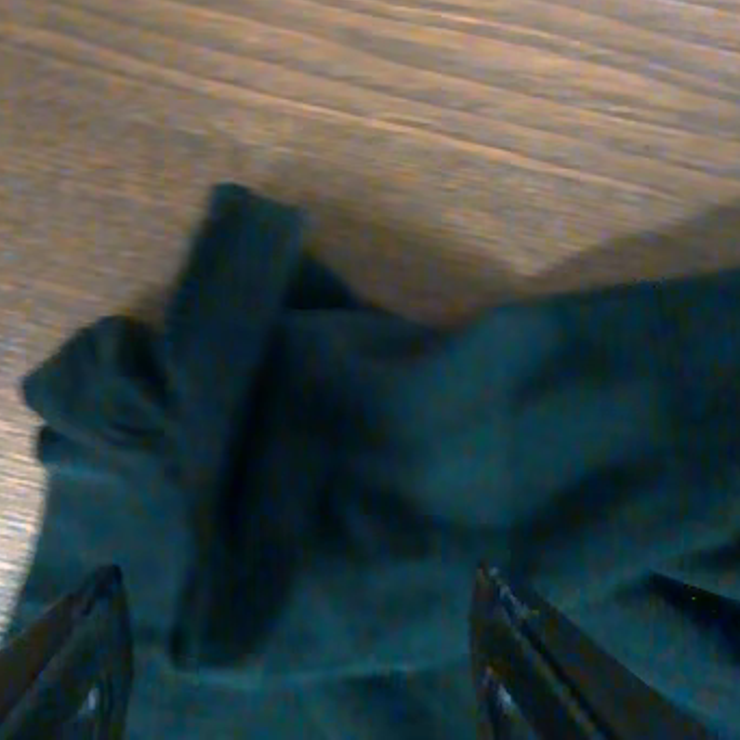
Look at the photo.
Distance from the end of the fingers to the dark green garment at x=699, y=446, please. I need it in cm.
8.0 cm away.
